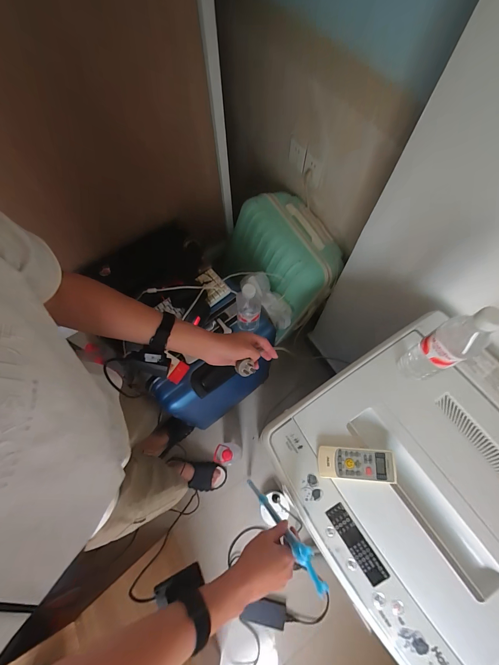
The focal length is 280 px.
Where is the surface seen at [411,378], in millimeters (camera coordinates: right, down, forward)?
(320, 91, 563)

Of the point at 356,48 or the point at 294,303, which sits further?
the point at 294,303

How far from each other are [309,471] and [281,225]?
789 millimetres

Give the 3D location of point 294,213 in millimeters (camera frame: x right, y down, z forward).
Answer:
(170, -452, 1083)

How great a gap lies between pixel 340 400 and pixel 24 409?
19.77 inches

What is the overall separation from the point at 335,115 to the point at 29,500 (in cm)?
107.3

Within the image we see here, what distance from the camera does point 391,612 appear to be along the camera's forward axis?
46.3 centimetres

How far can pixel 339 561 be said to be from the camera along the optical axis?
19.43 inches

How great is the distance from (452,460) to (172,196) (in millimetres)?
1294

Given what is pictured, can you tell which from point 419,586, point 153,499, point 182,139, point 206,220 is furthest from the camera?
point 206,220

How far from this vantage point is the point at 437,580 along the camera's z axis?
0.466 m

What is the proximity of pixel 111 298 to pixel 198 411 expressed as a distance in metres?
0.829

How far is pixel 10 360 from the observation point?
237 millimetres

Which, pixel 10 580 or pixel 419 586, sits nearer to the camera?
pixel 10 580

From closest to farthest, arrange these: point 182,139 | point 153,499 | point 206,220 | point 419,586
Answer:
point 419,586, point 153,499, point 182,139, point 206,220

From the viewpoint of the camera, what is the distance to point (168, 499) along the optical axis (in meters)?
0.749

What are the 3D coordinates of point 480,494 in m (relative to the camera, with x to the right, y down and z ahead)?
(0.410, 0.288, 0.504)

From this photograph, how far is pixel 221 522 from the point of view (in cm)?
119.2

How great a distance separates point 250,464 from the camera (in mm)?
1344

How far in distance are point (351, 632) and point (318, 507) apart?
1.328 metres

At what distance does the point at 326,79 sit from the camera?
719 mm

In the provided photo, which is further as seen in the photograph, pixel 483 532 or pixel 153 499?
pixel 153 499

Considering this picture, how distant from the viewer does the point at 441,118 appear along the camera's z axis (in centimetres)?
53.8
